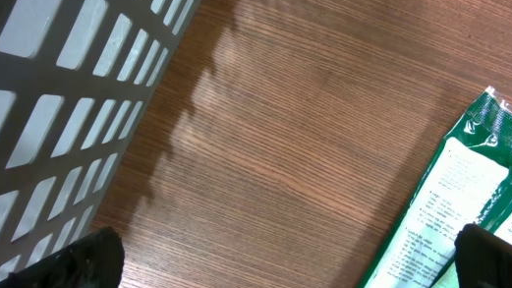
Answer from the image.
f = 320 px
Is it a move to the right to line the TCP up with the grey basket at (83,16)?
No.

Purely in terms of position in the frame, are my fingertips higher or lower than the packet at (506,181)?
Lower.

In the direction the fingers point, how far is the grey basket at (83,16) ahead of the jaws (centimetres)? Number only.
3.8

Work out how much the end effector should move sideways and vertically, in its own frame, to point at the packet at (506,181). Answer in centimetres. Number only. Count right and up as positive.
+16.7, -6.9

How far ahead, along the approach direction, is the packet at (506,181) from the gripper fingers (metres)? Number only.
0.131

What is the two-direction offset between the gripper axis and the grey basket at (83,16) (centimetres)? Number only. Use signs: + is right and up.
-6.7, +6.1

